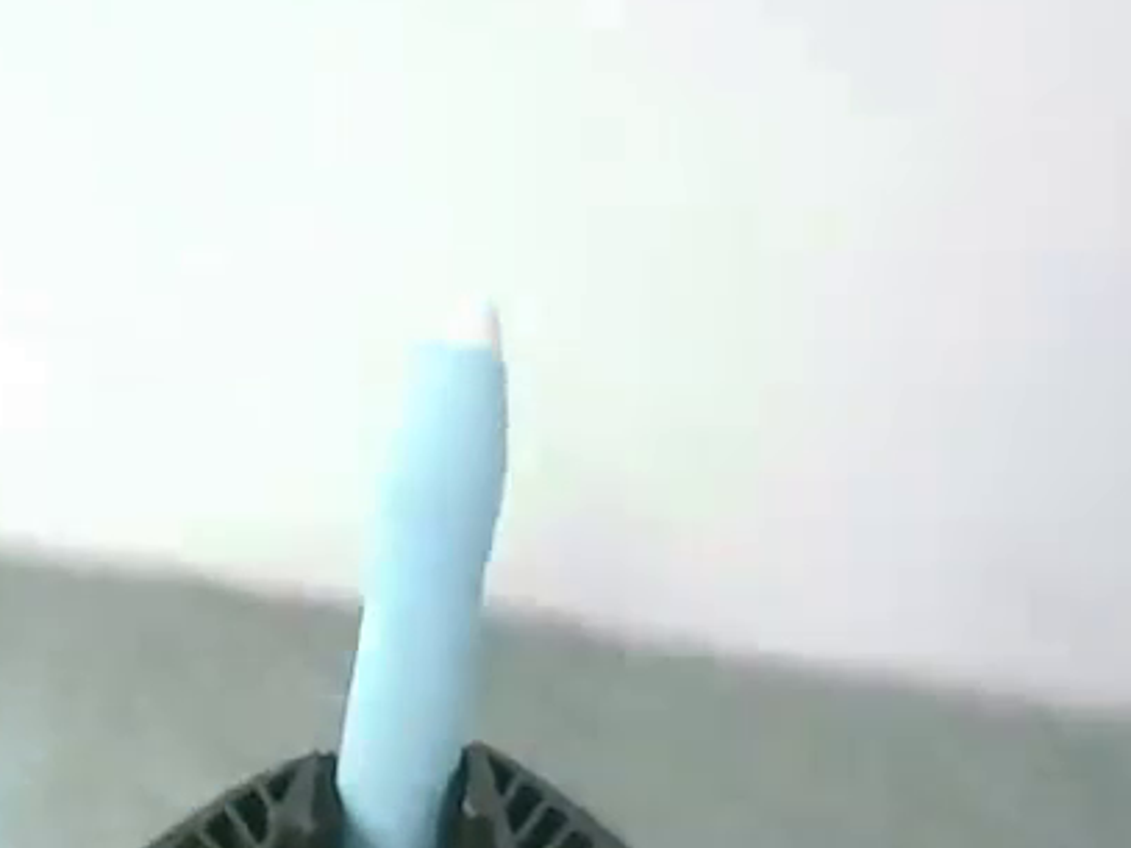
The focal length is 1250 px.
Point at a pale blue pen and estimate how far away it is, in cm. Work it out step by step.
Pixel: (407, 721)
Opposite edges: (340, 763), (448, 778)
Apparent size = √((448 - 340)² + (778 - 763)²) = 109 px
Physical size ≈ 1.1 cm
Distance from the camera = focal length × physical size / apparent size = 1250 × 1.1 / 109 = 12.6 cm
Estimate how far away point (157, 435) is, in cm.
53.0
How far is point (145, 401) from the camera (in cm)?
52.0
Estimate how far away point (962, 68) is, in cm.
36.5
